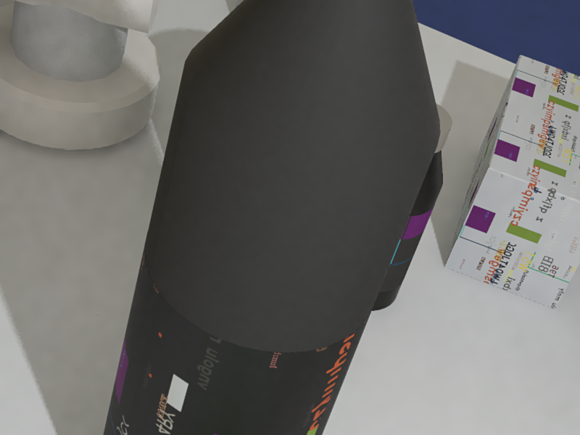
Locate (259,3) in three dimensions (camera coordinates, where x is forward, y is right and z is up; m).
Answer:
(0.381, -0.009, 0.066)

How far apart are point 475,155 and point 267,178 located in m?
0.458

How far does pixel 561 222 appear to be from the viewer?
0.683 metres

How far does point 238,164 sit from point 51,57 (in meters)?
0.353

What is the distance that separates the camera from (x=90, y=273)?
65.3cm

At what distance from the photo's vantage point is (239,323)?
41.9 cm

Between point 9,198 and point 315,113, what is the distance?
350 millimetres

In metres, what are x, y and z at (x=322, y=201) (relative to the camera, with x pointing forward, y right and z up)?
(0.382, 0.010, 0.005)

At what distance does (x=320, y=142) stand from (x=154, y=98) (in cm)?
39.0

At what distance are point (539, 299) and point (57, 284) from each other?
276 millimetres

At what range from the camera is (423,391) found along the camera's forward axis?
647mm

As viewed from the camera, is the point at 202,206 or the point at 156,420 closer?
the point at 202,206

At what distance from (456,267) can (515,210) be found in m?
0.056

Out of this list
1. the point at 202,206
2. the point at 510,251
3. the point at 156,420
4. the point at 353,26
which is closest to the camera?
the point at 353,26

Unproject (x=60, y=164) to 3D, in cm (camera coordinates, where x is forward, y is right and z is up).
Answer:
(71.3, -13.2, 3.1)

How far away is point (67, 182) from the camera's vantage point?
0.703 metres

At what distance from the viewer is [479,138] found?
2.736 ft

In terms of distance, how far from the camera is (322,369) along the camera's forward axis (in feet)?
1.460

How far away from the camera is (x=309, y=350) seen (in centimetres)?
43.2

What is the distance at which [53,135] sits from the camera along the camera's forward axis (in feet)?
2.331

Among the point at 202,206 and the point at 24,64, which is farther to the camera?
the point at 24,64

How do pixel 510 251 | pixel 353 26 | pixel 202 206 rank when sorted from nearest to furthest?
1. pixel 353 26
2. pixel 202 206
3. pixel 510 251
